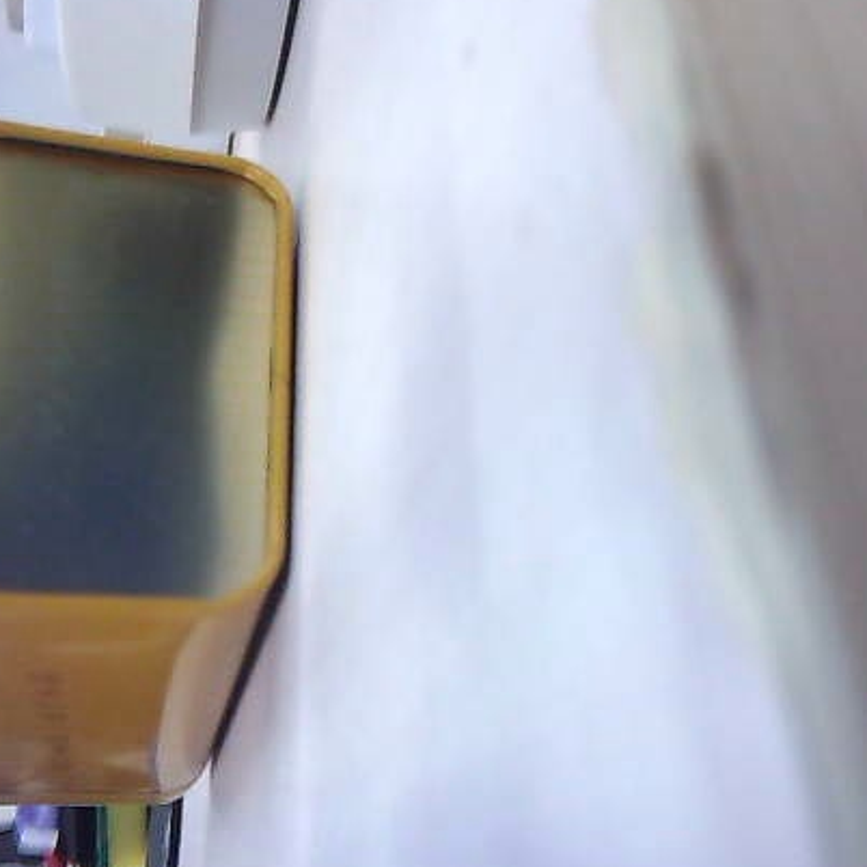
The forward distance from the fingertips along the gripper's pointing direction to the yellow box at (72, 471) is 0.044 m.
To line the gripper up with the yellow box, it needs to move 0.040 m to the left.
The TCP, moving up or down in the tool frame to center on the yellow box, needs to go 0.001 m up.
